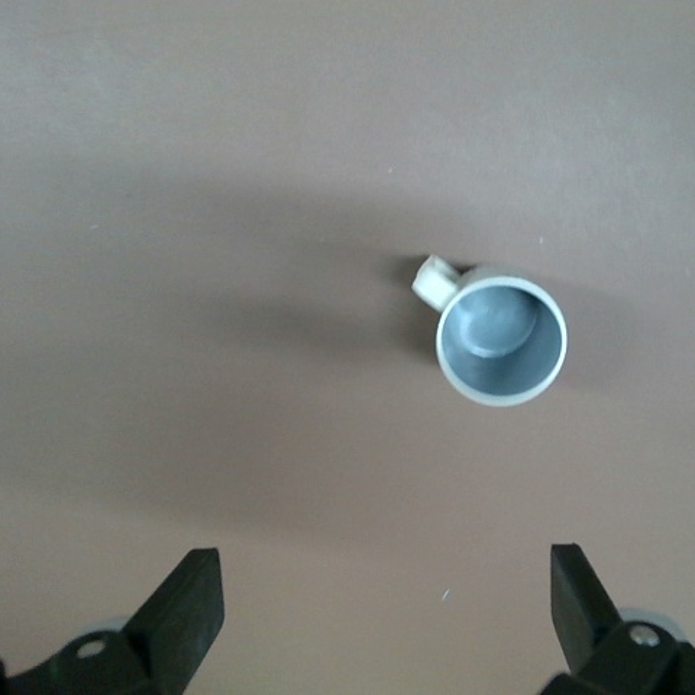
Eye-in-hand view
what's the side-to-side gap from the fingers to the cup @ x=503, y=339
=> It comes to 7.5 cm to the right.
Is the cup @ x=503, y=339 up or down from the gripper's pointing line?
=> Move up.
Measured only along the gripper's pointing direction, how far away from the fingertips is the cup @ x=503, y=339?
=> About 28.1 cm, forward only.
